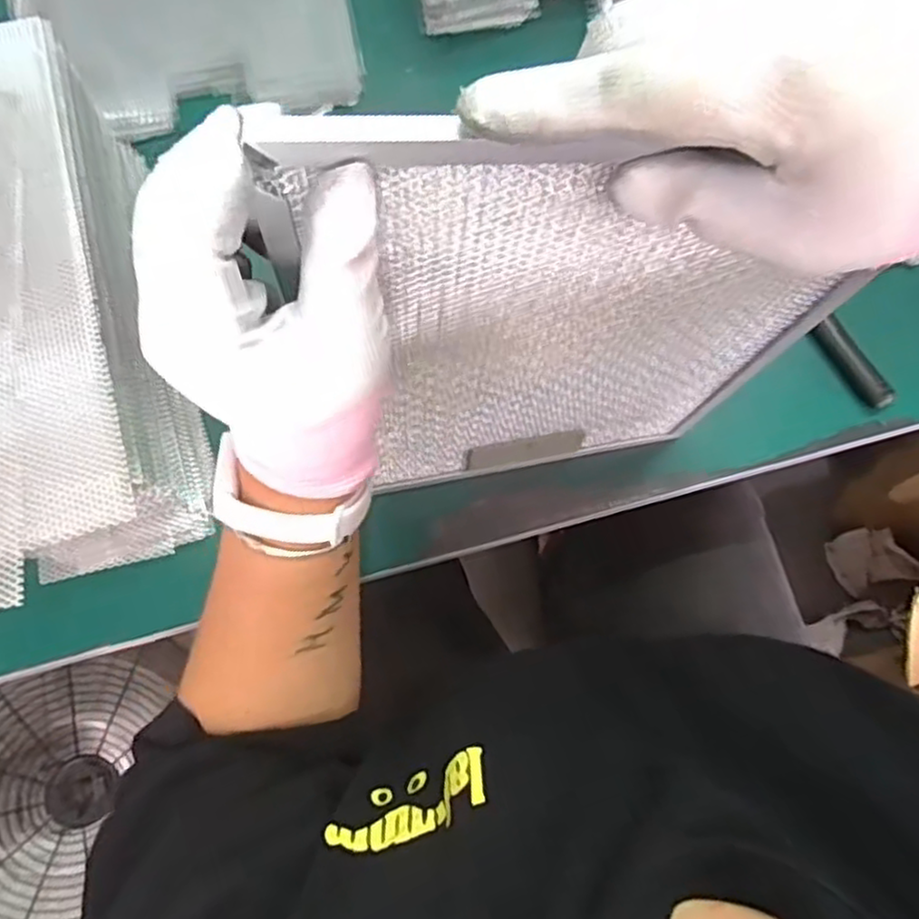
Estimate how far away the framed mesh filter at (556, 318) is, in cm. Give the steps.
Endpoints: (266, 248), (875, 277)
True size ~ 32.4 cm
Apparent size = sqrt((875 - 266)**2 + (277 - 248)**2) = 610 px
Focal length ~ 720 px
Distance = focal length * true size / apparent size = 720 * 32.4 / 610 = 38.2 cm
